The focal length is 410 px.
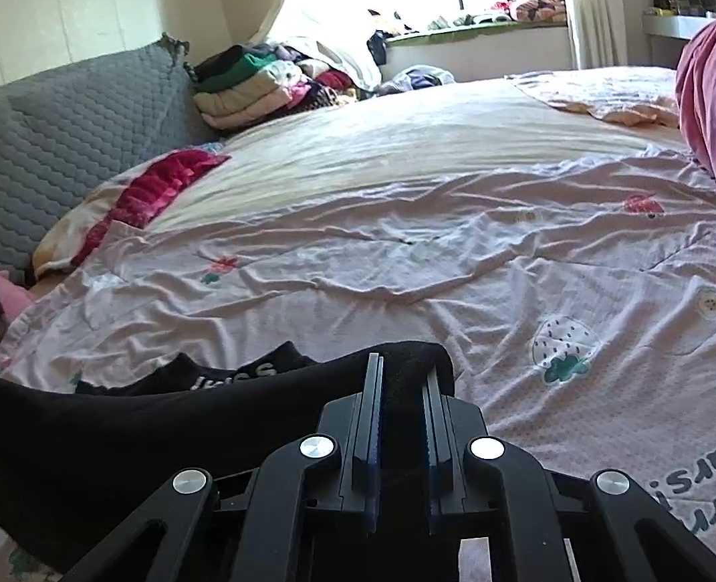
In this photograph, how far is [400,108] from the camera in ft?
4.21

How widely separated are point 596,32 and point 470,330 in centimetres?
269.8

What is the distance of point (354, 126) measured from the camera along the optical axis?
1.20 metres

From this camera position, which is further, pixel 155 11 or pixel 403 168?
pixel 155 11

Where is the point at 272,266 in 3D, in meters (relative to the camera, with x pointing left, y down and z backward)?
(0.118, -0.033, -0.558)

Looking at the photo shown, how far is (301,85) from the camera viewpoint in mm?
1799

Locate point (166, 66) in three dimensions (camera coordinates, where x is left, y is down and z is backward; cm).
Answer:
(92.6, -102.0, -156.5)

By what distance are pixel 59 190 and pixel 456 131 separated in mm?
1197

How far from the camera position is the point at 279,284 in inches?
20.11

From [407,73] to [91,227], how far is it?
81.11 inches

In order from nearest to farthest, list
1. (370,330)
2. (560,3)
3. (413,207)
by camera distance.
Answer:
1. (370,330)
2. (413,207)
3. (560,3)

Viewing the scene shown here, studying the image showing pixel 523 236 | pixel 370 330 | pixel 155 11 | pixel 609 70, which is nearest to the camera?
pixel 370 330

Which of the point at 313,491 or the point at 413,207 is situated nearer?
the point at 313,491

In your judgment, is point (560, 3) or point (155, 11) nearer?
point (155, 11)

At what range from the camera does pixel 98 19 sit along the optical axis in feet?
4.31

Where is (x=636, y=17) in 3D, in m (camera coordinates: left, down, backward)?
(-1.851, -1.854, -1.843)

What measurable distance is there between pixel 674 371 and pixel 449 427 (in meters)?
0.26

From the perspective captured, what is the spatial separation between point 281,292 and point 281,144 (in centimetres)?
90.7

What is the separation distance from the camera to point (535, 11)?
80.81 inches

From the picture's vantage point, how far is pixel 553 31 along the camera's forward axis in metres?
2.10

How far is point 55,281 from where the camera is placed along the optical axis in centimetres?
79.0

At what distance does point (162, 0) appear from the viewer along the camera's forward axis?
1729 millimetres

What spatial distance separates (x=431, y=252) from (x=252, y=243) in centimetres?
30.1
